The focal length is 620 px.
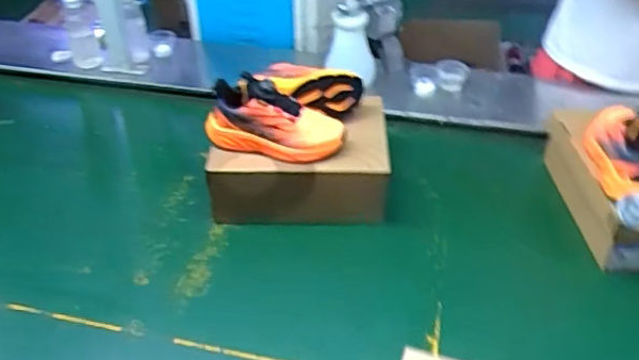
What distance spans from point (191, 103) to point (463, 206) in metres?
0.609

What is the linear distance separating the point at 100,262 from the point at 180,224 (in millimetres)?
140

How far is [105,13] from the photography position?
1406mm

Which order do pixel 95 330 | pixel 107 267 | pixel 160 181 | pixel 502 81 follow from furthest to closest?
pixel 502 81 > pixel 160 181 > pixel 107 267 > pixel 95 330

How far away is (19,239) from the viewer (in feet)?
3.351

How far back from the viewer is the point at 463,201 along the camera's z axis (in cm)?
107.4

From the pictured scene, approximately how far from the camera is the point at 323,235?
102.1 centimetres

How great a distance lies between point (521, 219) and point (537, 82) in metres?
0.474

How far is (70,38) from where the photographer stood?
1378 mm

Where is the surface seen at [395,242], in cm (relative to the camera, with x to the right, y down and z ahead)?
(12.4, 10.1, 100.7)

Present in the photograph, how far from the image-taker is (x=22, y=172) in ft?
3.859

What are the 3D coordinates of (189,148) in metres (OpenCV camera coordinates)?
(-0.253, -0.061, 1.203)

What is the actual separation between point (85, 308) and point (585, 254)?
0.761 metres

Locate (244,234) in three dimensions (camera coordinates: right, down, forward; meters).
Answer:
(-0.123, 0.090, 1.022)

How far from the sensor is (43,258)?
3.214 feet

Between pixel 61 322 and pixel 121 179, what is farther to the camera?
pixel 121 179

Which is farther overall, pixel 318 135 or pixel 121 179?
pixel 121 179

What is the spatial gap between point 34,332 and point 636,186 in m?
0.864

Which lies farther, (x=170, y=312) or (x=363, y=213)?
(x=363, y=213)

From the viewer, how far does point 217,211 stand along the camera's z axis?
1.063 m

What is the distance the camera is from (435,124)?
125.8 cm

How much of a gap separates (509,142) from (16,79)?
1084 millimetres

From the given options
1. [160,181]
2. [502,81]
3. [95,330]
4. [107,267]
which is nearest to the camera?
[95,330]
